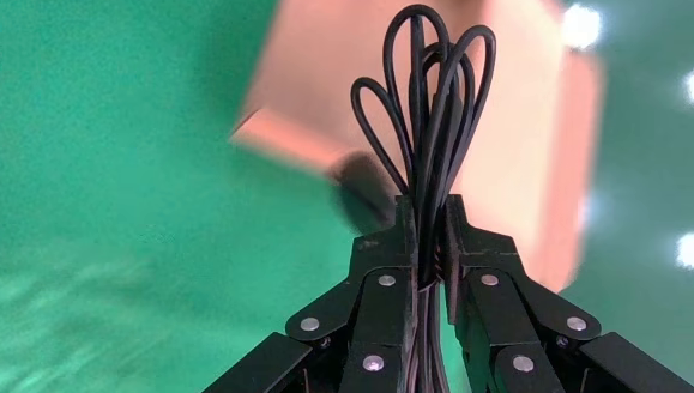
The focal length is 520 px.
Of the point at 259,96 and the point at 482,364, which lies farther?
the point at 259,96

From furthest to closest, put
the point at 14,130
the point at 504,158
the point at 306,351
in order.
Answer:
1. the point at 504,158
2. the point at 14,130
3. the point at 306,351

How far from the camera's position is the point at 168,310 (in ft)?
1.261

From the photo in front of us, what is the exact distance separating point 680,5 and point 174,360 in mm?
807

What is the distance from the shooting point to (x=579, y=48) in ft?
2.006

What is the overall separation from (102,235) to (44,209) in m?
0.038

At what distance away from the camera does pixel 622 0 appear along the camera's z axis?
66.3 centimetres

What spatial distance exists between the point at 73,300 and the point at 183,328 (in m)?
0.073

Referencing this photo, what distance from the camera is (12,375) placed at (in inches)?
13.49

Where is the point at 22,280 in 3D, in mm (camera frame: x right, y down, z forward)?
(-206, 54, 351)

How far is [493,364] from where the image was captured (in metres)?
0.089

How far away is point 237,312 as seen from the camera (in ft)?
1.326

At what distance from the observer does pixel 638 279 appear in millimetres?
605

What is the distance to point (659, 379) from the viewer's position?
3.19 inches

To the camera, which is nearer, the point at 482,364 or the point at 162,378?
the point at 482,364

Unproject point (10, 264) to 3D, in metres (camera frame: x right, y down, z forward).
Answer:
(-0.212, 0.043, 0.350)

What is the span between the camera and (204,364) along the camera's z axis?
1.276 ft

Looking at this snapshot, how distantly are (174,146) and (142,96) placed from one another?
42mm

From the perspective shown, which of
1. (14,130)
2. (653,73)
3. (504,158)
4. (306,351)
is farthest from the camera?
(653,73)

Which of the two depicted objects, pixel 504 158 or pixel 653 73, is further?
pixel 653 73

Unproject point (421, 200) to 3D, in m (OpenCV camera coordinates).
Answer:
(0.021, 0.001, 0.148)

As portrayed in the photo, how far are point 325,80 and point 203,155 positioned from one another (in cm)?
12.5

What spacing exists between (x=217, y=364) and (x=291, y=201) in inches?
5.37
